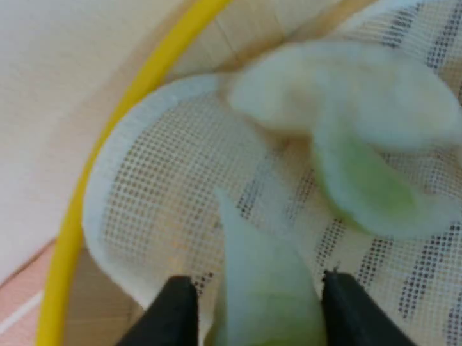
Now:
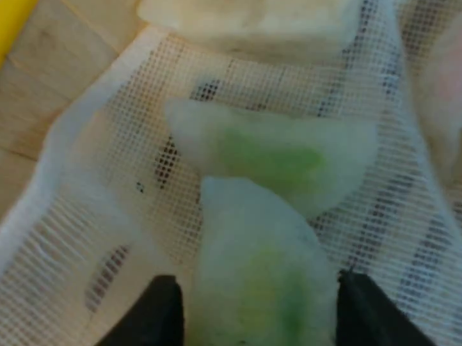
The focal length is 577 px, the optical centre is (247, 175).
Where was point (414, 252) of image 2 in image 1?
[459, 290]
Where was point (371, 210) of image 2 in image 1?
[422, 252]
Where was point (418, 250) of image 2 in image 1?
out of view
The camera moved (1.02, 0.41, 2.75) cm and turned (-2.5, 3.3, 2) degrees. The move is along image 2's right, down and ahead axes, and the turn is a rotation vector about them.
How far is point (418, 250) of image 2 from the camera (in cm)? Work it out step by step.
In image 1: out of view, so can't triangulate
Depth ≈ 12.7 cm
